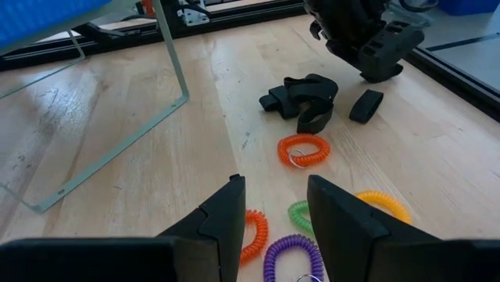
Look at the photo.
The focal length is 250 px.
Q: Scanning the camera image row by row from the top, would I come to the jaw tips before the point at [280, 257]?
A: Yes.
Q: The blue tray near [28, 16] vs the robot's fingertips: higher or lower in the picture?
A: In the picture, the blue tray near [28, 16] appears higher than the robot's fingertips.
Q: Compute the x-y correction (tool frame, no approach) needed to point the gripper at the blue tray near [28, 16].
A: I'd say 6.9 in to the left and 3.1 in up.
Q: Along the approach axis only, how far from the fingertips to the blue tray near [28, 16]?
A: Around 4.3 in to go.
